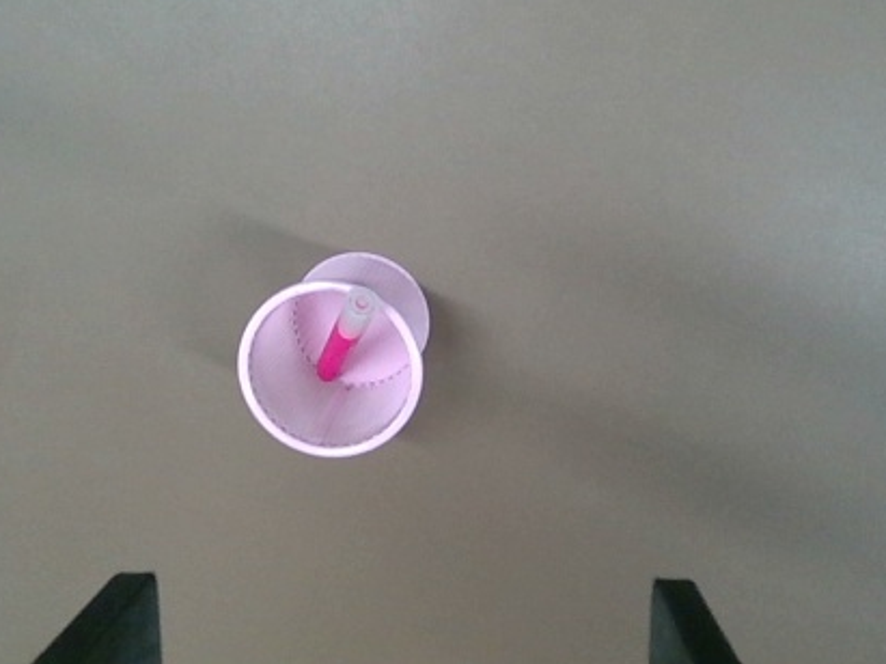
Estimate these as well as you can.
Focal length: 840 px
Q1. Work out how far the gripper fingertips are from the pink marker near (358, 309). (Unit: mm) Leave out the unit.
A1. 233

